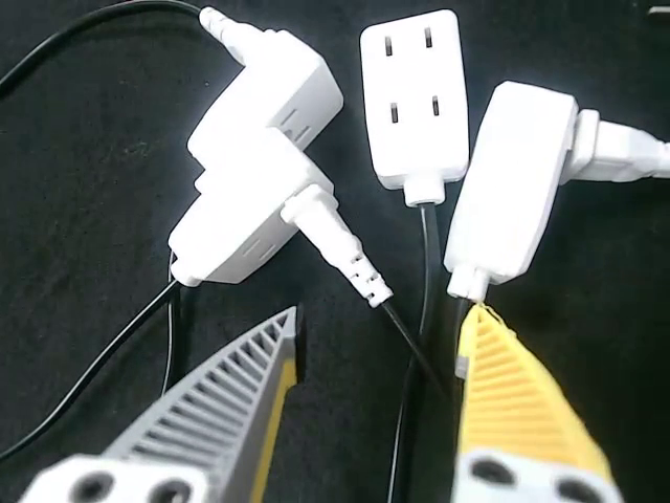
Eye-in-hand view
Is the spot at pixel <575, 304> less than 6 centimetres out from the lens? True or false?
False
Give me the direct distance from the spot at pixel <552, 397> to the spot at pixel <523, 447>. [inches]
0.6 inches
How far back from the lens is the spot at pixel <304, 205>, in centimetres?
13.8 centimetres
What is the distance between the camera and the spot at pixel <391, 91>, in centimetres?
14.3 centimetres
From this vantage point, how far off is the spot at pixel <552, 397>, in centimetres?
9.0 centimetres
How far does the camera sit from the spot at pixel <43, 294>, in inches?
7.3 inches
